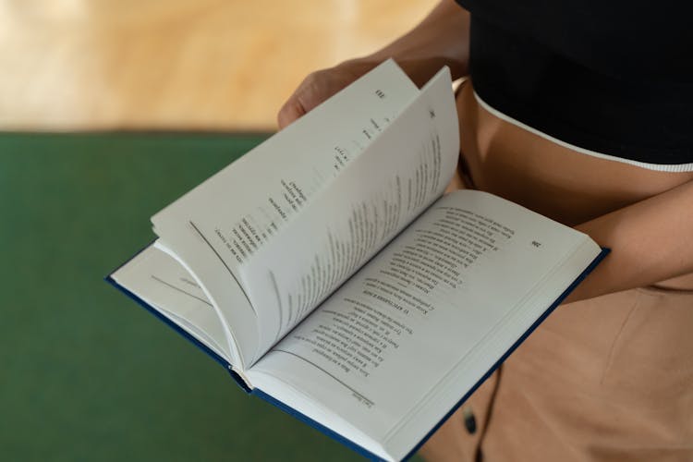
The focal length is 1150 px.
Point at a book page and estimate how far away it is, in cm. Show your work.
Position in the image: (429, 315)
Opposite edges: (279, 393), (565, 226)
Apparent span = √((565 - 279)² + (393 - 226)²) = 331 px
True span ≈ 21.0 cm
Depth = focal length · true span / apparent span = 1150 · 21.0 / 331 = 73.0 cm
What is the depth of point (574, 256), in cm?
74.4
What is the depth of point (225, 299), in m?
0.683
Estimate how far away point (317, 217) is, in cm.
68.5
